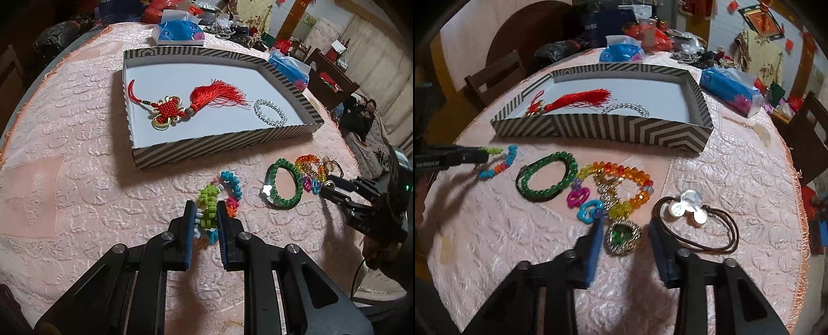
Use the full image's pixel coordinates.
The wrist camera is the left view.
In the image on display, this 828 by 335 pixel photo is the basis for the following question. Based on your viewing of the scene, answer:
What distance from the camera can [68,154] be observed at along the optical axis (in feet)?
0.430

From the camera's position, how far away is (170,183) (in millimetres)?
149

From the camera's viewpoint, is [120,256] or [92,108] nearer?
[120,256]

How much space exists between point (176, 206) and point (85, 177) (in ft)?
0.325

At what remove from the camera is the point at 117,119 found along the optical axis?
0.168 m

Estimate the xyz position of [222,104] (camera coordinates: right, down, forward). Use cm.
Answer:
(2.7, -9.5, 22.1)

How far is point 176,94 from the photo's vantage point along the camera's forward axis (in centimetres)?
20.9

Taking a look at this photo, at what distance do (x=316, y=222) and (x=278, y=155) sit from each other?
4.44 inches

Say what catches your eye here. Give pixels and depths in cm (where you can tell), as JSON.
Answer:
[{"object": "red knot tassel", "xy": [194, 105], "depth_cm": 19.0}, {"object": "multicolored woven bracelet", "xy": [219, 198]}, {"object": "clear bead bracelet", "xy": [269, 112]}, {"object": "striped box", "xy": [221, 148], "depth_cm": 17.2}, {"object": "tabletop", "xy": [77, 181], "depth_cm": 12.3}]

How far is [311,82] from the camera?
2.289ft

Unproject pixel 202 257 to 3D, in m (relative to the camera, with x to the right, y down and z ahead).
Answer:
(-0.001, 0.077, 0.123)

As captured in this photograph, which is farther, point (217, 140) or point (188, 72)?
point (188, 72)

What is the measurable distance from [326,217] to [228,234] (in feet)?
0.647

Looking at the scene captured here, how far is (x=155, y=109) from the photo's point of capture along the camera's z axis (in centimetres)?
17.5

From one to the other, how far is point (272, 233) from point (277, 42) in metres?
3.669

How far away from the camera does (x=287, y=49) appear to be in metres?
2.142

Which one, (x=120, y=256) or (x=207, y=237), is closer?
(x=120, y=256)

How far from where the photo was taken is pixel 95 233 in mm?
108
